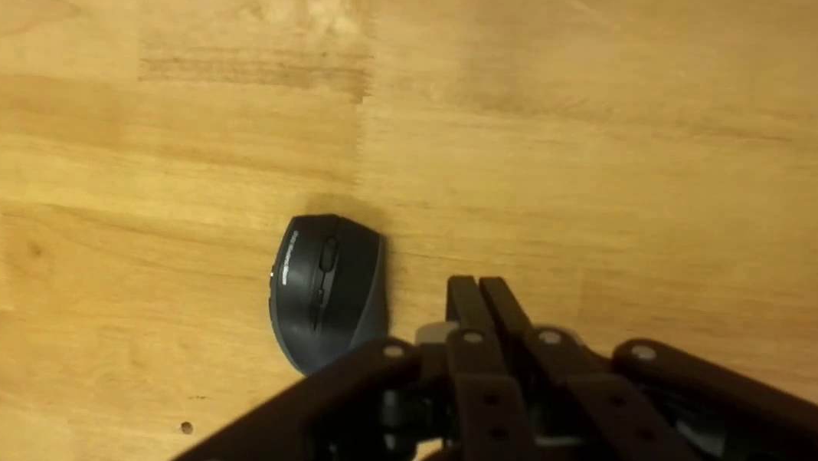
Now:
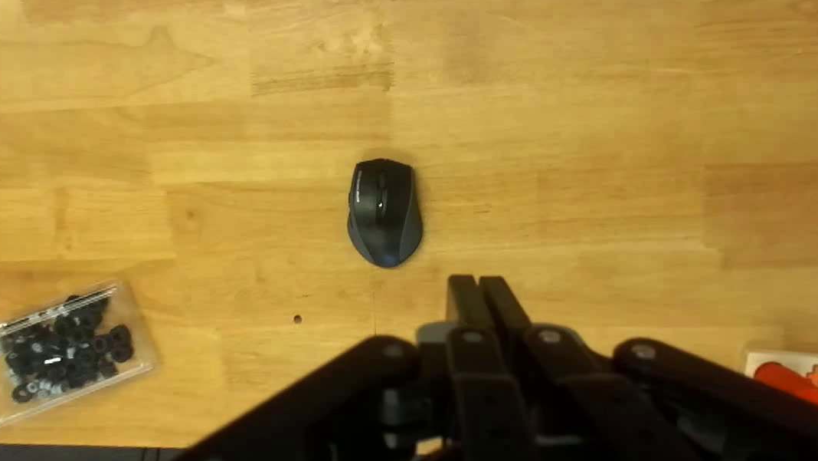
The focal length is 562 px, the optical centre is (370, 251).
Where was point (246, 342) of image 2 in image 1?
[110, 445]
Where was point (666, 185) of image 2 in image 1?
[799, 325]
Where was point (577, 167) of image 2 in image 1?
[654, 274]
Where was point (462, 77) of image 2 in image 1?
[485, 97]
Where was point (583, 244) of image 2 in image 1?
hidden
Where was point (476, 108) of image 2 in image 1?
[502, 153]
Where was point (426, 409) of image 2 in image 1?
on the gripper
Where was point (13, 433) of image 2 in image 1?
out of view
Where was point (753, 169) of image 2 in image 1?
out of view
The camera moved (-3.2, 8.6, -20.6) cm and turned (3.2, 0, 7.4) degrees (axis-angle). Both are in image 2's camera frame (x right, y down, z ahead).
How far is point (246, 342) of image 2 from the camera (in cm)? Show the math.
In image 1: (110, 445)
Lens distortion: small
Corrected for the turn = (110, 445) rotated by (-3.2, 0, -7.4) degrees = (134, 514)
Shift in y = 514 - 342 = 172 px
Pixels from centre = 514 - 251 = 263 px
Depth = (focal length * move down - pixels from centre * move ahead) / shift = (562 * 8.6 - 263 * (-20.6)) / 172 = (4833.2 - (-5417.8)) / 172 = 10251 / 172 = 59.6 cm
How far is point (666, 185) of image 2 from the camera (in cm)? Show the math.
In image 1: (799, 325)
Lens distortion: small
Corrected for the turn = (799, 325) rotated by (-3.2, 0, -7.4) degrees = (810, 301)
Shift in x = 810 - 666 = 144 px
Pixels from centre = 810 - 370 = 440 px
Depth = (focal length * move right - pixels from centre * move ahead) / shift = (562 * (-3.2) - 440 * (-20.6)) / 144 = (-1798.4 - (-9064)) / 144 = 7265.6 / 144 = 50.5 cm
